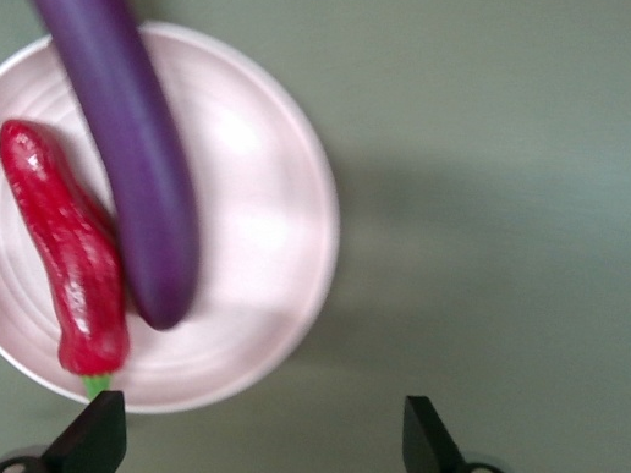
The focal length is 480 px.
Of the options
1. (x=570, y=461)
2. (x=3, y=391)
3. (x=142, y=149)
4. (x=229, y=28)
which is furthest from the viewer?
(x=570, y=461)

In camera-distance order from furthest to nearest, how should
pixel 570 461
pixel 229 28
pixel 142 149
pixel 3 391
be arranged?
pixel 570 461
pixel 3 391
pixel 229 28
pixel 142 149

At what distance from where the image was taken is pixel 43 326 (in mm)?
253

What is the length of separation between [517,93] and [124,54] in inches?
8.01

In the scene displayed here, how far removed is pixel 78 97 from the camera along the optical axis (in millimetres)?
197

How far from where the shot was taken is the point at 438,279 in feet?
0.919

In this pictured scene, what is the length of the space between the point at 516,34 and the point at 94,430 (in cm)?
26.9

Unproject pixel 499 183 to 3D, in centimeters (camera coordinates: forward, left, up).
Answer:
(27.3, -10.4, 3.0)

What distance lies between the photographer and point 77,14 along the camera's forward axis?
183mm

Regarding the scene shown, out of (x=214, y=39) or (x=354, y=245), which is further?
(x=354, y=245)

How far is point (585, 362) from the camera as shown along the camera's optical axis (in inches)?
11.68

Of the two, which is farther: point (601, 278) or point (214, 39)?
point (601, 278)

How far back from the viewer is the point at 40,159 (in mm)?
222

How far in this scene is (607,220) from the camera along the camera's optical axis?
0.925 feet

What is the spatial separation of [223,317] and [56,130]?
133 millimetres

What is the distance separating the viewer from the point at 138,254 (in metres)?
0.221

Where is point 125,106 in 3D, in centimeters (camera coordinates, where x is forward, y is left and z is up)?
(19.5, 8.0, 5.4)

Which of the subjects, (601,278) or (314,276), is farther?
(601,278)

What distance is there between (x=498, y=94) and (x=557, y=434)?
0.214 meters

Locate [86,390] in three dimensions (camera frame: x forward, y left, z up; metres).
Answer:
(0.248, 0.124, -0.083)

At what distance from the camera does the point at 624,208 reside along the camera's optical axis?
28.1cm

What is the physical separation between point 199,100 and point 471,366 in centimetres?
22.0

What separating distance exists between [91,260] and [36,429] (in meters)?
0.132
